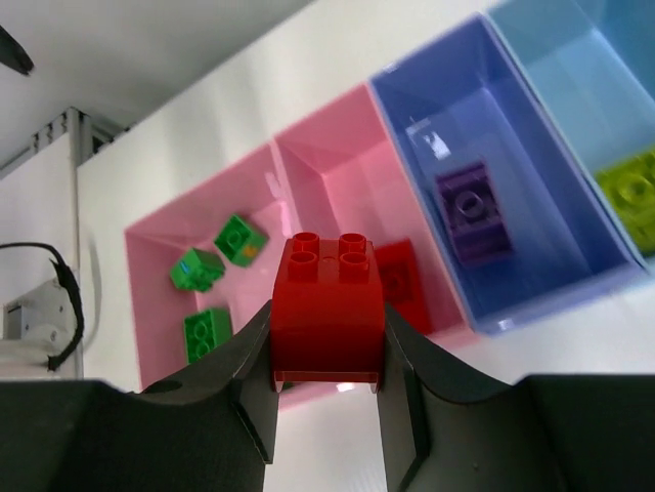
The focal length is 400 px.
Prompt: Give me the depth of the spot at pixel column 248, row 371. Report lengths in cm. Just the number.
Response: 8.2

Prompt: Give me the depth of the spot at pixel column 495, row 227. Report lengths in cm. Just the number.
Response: 22.6

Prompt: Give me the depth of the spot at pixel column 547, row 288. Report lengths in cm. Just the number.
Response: 24.2

